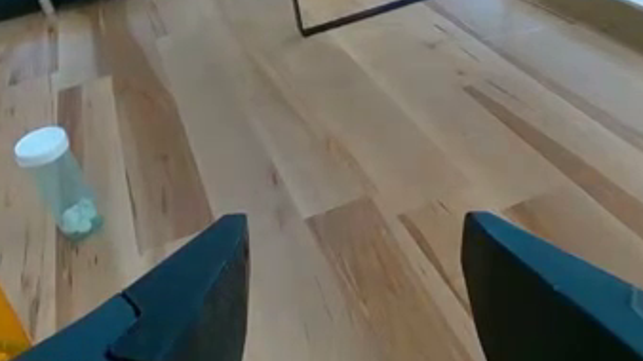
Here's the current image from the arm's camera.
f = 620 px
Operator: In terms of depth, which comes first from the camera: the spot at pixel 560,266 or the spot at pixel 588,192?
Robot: spot at pixel 560,266
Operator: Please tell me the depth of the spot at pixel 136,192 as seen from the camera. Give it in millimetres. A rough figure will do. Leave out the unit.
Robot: 370
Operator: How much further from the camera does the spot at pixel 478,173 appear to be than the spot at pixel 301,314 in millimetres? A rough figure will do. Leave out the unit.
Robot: 54
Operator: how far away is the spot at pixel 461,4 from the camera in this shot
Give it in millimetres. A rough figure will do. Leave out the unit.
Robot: 493
